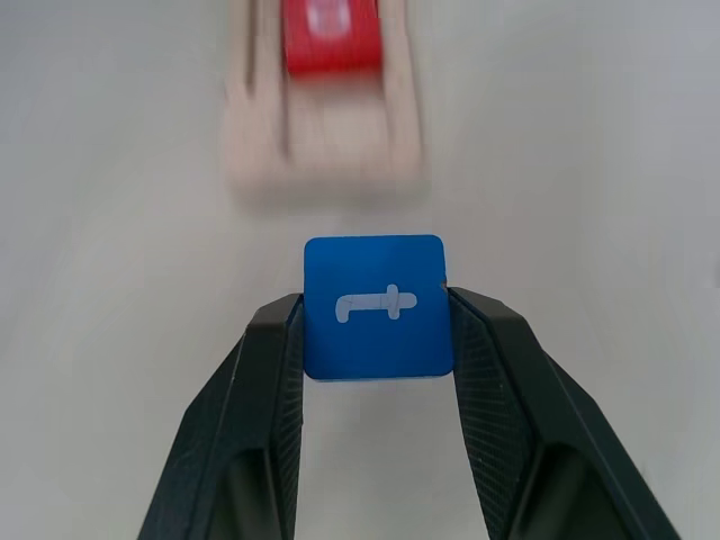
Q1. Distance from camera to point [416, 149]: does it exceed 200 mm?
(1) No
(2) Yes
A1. 1

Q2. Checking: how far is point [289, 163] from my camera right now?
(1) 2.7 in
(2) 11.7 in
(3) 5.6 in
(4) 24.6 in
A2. 3

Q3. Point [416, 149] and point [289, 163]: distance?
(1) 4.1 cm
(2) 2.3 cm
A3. 1

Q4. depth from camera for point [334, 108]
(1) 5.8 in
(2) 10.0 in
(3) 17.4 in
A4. 1

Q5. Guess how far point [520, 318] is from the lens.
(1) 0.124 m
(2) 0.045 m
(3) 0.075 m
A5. 3

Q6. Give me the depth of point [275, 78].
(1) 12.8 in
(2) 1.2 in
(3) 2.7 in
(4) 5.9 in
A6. 4

